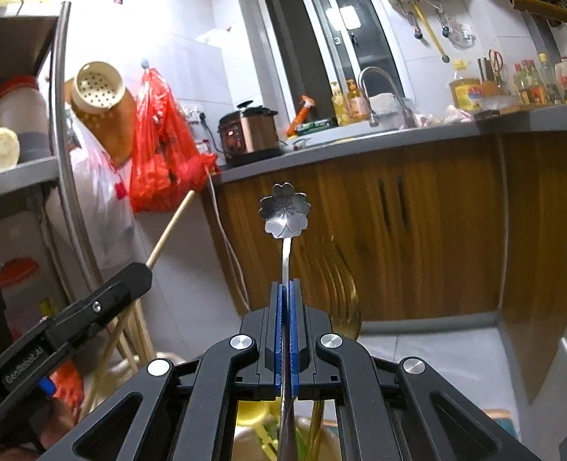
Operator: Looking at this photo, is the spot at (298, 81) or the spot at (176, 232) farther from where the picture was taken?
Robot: the spot at (298, 81)
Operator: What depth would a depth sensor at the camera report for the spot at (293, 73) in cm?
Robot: approx. 150.0 centimeters
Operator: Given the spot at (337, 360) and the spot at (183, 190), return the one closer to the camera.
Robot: the spot at (337, 360)
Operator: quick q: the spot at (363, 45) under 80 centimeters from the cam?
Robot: no
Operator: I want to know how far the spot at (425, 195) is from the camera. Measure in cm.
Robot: approx. 77.7 centimeters
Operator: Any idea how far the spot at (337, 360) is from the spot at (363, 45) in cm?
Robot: approx. 173.0 centimeters
